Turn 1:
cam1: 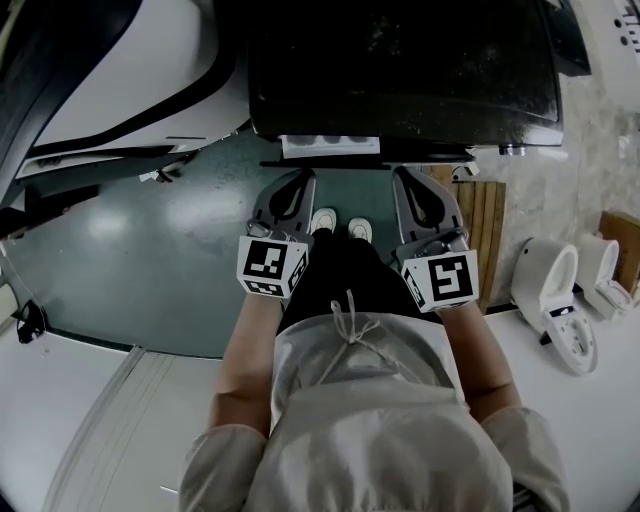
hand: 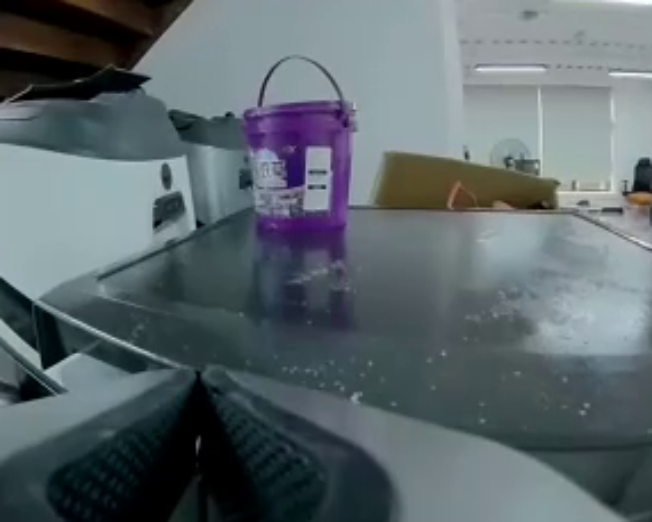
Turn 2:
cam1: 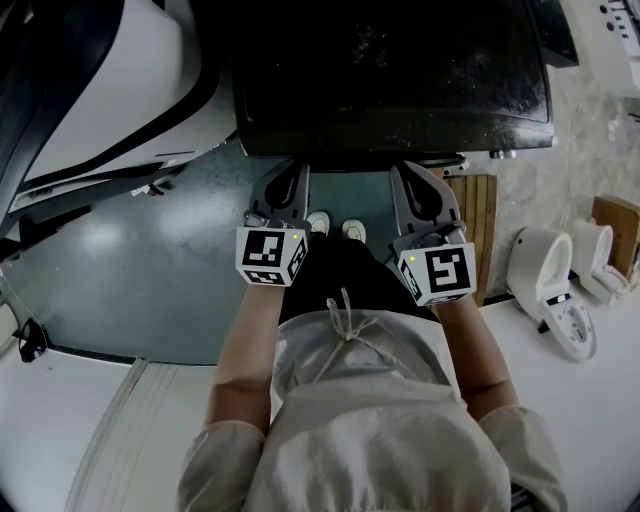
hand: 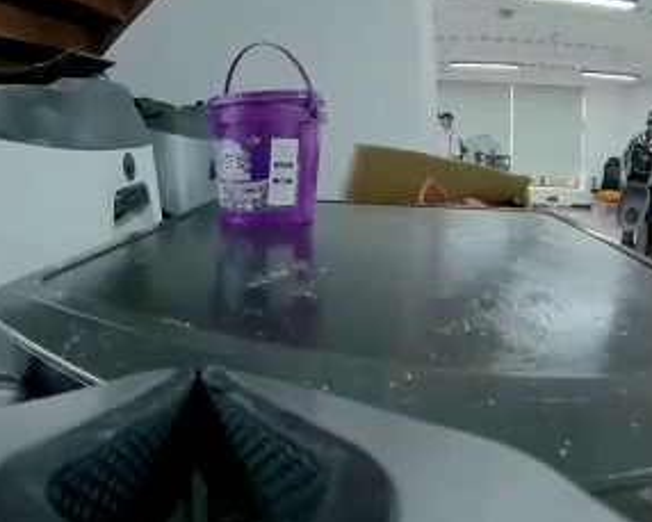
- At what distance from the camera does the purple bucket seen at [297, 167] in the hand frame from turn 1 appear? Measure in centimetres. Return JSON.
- {"value_cm": 44.1}
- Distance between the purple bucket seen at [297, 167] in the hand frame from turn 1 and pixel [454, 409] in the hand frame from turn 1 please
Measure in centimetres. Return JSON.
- {"value_cm": 35.1}
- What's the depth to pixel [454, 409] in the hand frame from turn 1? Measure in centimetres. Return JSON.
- {"value_cm": 15.8}
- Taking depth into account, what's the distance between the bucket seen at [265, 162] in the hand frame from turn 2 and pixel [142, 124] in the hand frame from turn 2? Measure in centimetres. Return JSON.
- {"value_cm": 40.8}
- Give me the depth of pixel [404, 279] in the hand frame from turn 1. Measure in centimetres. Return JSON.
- {"value_cm": 31.3}
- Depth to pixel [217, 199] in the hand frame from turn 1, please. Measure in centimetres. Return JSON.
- {"value_cm": 111.1}
